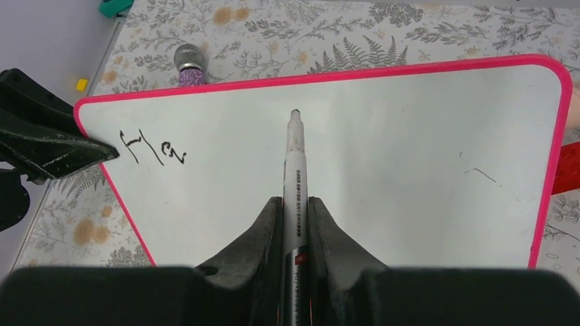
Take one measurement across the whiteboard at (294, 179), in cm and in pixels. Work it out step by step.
Actual span ≈ 41.6 cm
Opposite edges: (117, 195), (555, 158)
Span in pixels = √((555 − 117)² + (195 − 158)²) = 440 px
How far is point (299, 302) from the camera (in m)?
0.103
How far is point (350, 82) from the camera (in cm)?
25.2
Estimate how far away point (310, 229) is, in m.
0.114
